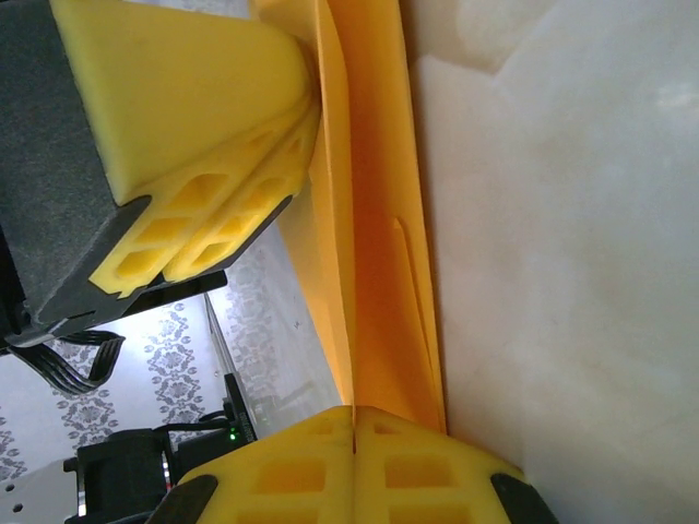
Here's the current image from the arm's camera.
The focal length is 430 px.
When you look at this picture and think about how far things are from the camera, which would you say is nearer, the spot at pixel (400, 443) or the spot at pixel (128, 488)?
The spot at pixel (400, 443).
Is the spot at pixel (4, 96) in excess of 150 mm from the lens? Answer yes or no.
No.
How far is the spot at pixel (494, 299) to the spot at pixel (128, 488) in mm?
391 mm.
Depth order question: does the spot at pixel (306, 36) come after the spot at pixel (494, 299) going away from the camera? Answer yes or no.
Yes.
